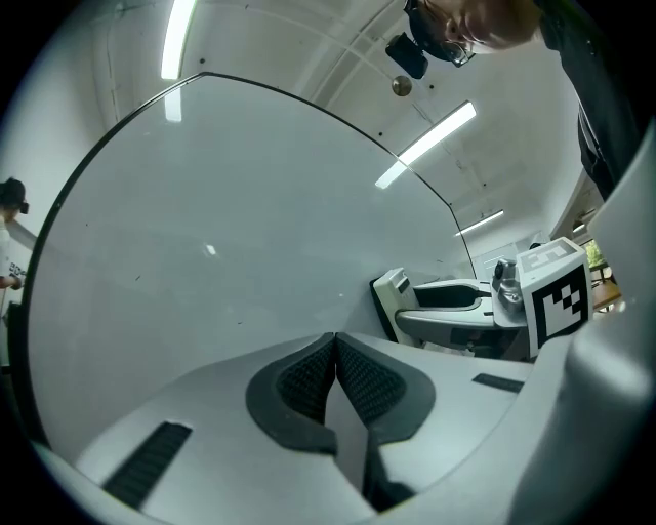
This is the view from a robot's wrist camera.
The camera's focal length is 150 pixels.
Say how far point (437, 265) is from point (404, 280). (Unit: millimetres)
About 236 mm.
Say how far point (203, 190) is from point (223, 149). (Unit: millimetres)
About 80 mm.
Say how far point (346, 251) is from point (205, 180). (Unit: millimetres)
About 190 mm.
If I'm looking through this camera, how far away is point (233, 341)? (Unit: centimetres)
About 10.3 cm.
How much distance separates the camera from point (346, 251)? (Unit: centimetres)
About 19.9 cm.
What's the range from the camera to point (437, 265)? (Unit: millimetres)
About 343 mm.
